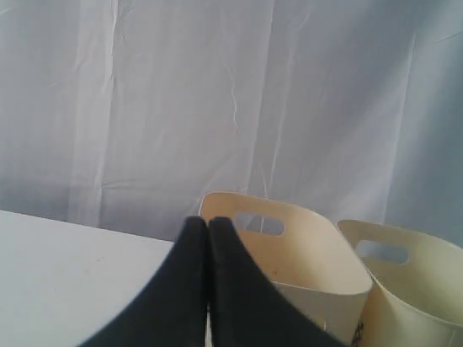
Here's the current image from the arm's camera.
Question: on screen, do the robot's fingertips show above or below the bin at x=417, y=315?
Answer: above

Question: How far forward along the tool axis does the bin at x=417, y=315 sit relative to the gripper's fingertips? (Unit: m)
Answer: ~0.186 metres

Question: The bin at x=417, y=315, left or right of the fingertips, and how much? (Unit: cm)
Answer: right: 18.5 centimetres

